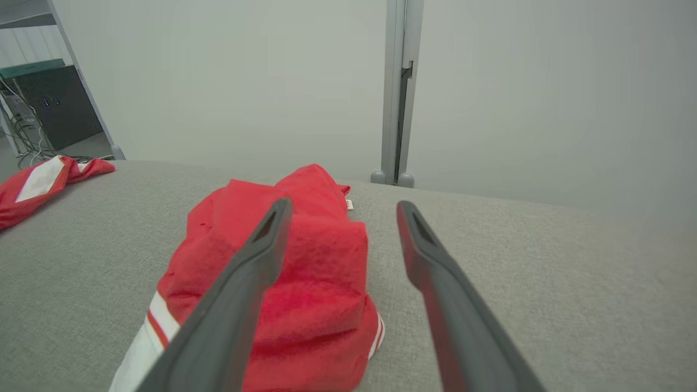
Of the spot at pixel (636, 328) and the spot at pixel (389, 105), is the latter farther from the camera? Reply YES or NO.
YES
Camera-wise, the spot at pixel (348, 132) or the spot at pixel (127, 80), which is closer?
the spot at pixel (348, 132)
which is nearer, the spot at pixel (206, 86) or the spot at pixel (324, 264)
the spot at pixel (324, 264)
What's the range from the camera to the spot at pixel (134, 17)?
~25.6 in
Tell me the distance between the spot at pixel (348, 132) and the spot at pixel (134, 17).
~24.5 in
